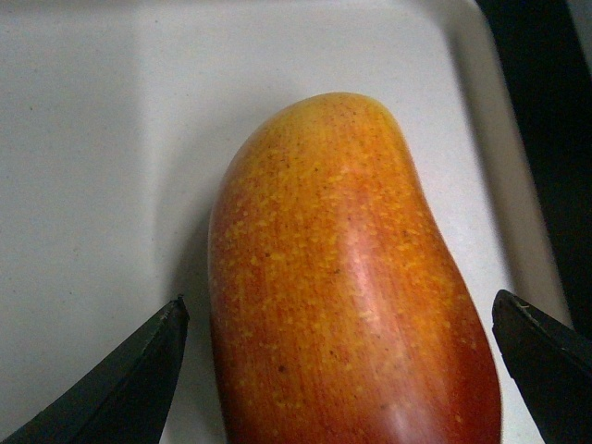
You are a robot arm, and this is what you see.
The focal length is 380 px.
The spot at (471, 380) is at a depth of 7.2 cm.
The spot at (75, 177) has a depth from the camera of 12.2 cm.
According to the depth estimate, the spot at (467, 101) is 14.3 cm from the camera.
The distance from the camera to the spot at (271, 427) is 6.7 cm.
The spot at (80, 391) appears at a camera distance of 6.8 cm.
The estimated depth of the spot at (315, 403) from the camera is 6.4 cm.
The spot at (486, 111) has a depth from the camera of 14.1 cm.
